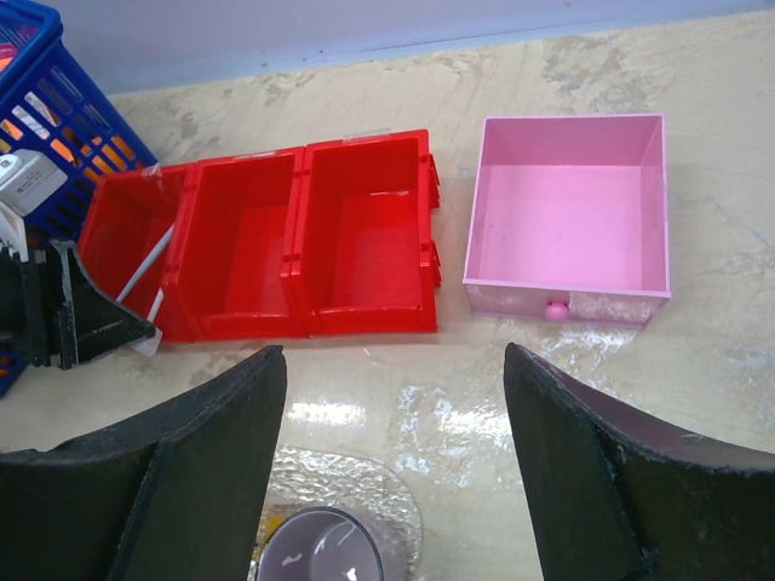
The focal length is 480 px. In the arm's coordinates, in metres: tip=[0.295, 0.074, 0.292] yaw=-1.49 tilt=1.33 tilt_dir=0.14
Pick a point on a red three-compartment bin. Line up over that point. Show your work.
Red three-compartment bin: at (299, 241)
Spot straight below the gripper: (475, 460)
Offset right in the picture: about -0.132 m
Offset up in the picture: about 0.176 m
Picture right, in the arm's axes = (cos(yaw), sin(yaw)) = (cos(-1.49), sin(-1.49)) = (0.081, -0.997)
Picture up, in the arm's axes = (-sin(yaw), cos(yaw)) = (0.997, 0.081)
Move = offset right * picture right + offset up * picture up = -0.132 * (0.081, -0.997) + 0.176 * (0.997, 0.081) = (0.165, 0.146) m
Target = tip + move = (0.295, 0.074) + (0.165, 0.146) = (0.460, 0.220) m
Length of the move = sqrt(0.165^2 + 0.146^2) = 0.220 m
Lined up to begin with (within 0.02 m)? 0.220 >= 0.02, so no
